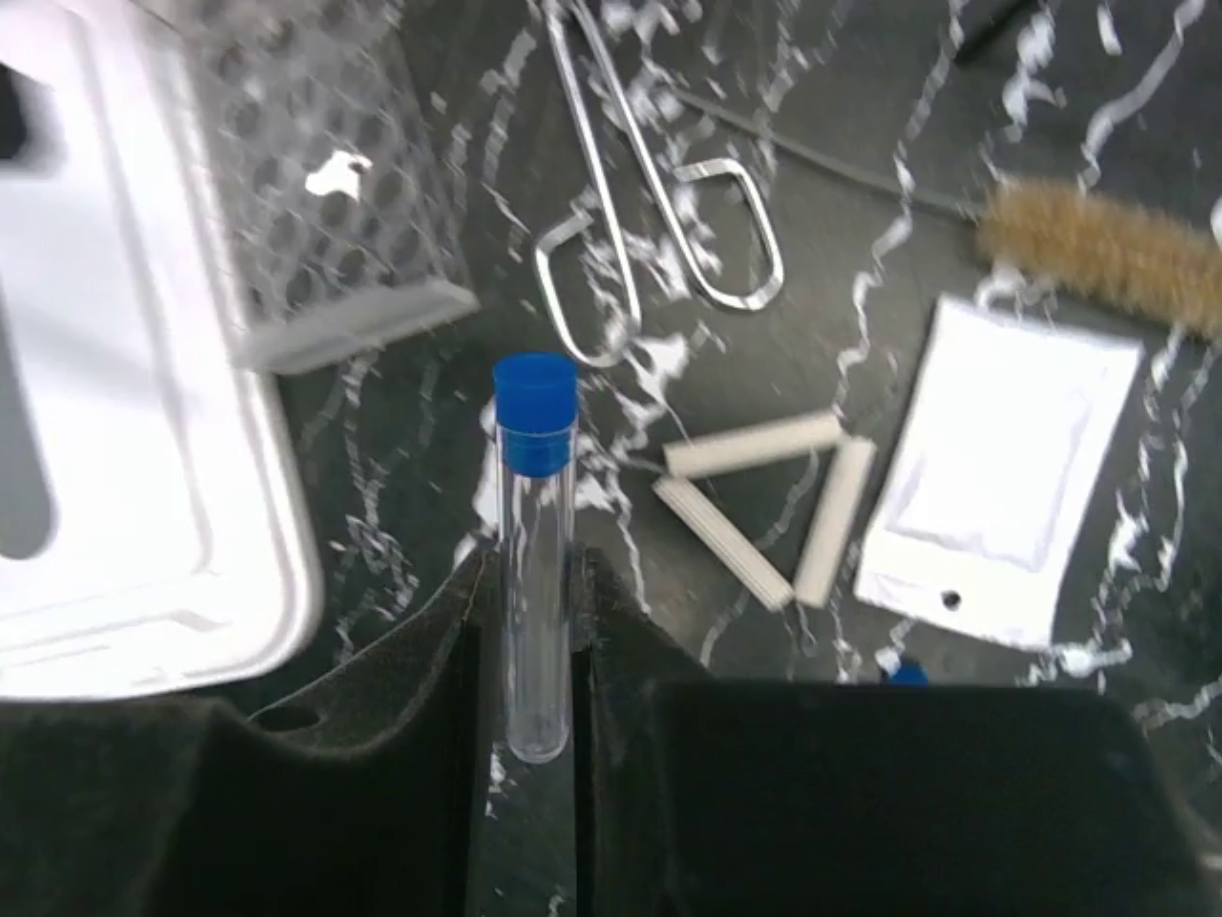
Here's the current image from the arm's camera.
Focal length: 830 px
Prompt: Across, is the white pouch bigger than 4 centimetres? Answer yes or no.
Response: yes

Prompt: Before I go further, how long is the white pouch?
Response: 9.7 centimetres

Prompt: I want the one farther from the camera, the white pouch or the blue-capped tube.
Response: the white pouch

